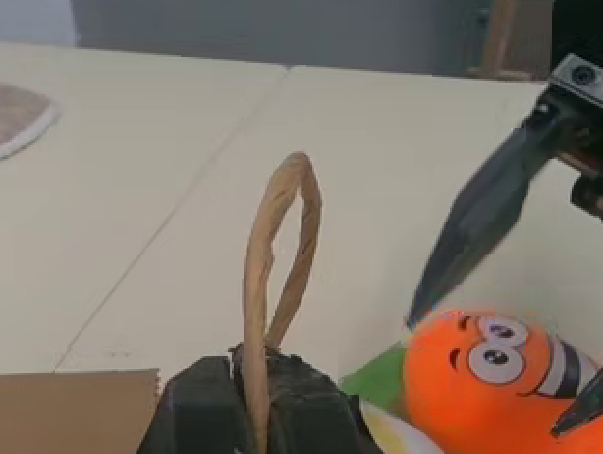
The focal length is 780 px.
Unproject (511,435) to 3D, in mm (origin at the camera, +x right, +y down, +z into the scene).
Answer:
(77, 78, 294)

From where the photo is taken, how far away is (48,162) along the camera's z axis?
0.525m

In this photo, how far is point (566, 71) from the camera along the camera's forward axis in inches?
8.83

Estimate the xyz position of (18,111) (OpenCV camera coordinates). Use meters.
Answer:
(-0.210, -0.088, 0.567)

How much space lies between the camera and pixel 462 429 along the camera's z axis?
299 mm

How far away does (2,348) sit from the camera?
0.362 m

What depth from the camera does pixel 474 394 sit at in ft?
0.978

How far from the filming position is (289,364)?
0.084 m

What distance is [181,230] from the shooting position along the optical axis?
45.2 cm

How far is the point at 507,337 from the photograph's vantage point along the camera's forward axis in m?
0.314

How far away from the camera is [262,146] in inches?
21.52

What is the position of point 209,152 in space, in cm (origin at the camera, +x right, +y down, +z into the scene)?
(-6.4, -5.1, 53.7)
